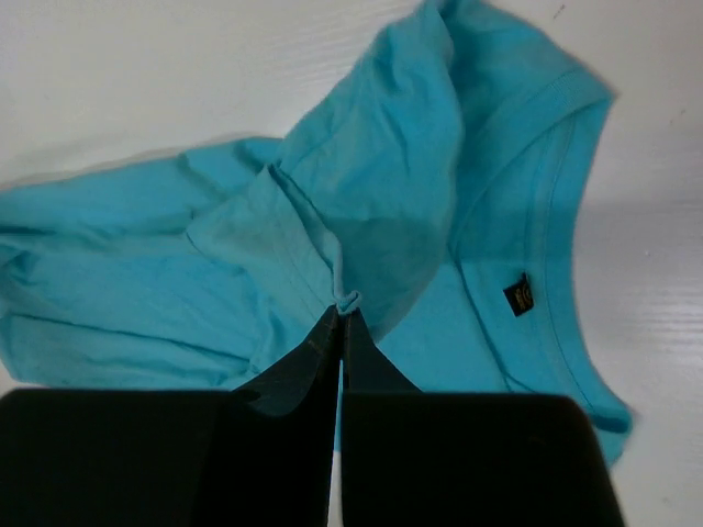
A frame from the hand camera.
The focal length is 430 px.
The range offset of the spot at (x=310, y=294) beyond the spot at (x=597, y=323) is 0.043 m.
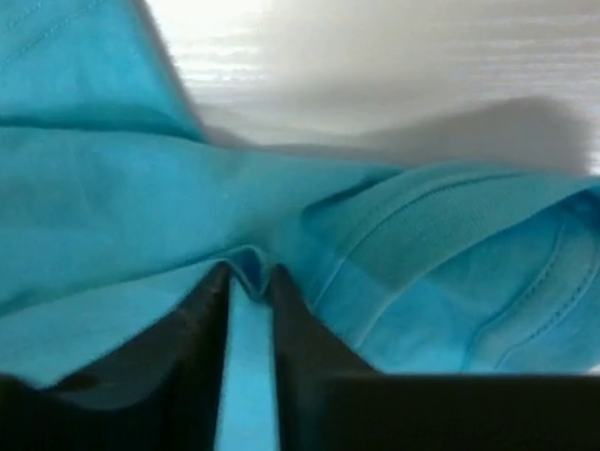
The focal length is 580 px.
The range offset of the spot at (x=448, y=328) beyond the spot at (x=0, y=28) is 0.025 m.
